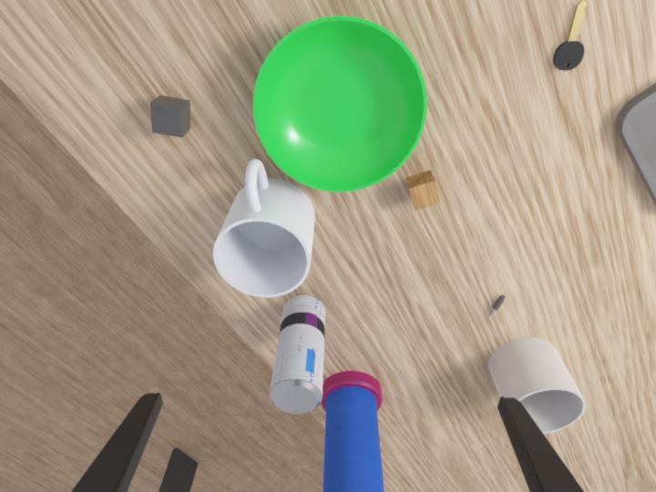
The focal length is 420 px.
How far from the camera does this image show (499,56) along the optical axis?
1.183 ft

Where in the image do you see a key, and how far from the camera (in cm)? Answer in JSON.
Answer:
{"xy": [571, 46], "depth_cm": 35.1}

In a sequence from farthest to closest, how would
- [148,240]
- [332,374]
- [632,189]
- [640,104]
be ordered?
[148,240] > [332,374] > [632,189] > [640,104]

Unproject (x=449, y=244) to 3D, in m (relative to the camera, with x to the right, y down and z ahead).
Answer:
(0.137, -0.002, 0.469)

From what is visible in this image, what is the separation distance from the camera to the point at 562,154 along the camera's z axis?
40.8 cm

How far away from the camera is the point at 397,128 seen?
0.382m

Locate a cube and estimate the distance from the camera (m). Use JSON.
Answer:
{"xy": [170, 116], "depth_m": 0.368}

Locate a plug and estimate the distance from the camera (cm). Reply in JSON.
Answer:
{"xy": [497, 304], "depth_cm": 50.7}

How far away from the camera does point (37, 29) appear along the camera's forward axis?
1.171 ft

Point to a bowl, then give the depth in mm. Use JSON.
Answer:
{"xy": [340, 104], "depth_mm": 382}

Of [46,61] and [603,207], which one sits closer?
[46,61]

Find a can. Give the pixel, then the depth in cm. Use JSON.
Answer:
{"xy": [300, 356], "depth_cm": 42.9}

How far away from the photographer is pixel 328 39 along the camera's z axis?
34.3 cm

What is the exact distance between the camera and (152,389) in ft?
6.762

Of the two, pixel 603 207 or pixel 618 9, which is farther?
pixel 603 207

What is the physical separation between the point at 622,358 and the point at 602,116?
1.167 ft

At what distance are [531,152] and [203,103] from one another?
12.50 inches

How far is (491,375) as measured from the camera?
0.590 meters

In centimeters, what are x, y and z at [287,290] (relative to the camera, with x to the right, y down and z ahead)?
(-3.9, 4.3, 40.5)

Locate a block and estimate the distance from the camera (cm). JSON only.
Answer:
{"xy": [423, 189], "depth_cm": 40.4}

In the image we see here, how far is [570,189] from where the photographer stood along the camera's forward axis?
428mm

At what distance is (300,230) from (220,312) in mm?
216

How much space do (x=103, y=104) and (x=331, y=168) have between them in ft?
0.725
